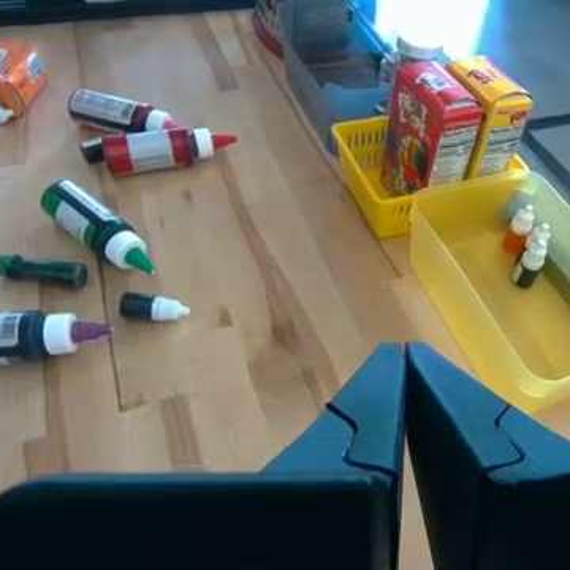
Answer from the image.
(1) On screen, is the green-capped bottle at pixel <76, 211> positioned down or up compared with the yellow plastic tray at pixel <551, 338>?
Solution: up
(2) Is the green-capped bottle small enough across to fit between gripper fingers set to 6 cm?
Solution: yes
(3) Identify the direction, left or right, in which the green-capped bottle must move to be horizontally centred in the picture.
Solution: right
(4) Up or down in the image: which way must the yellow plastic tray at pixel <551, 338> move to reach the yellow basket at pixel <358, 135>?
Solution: up
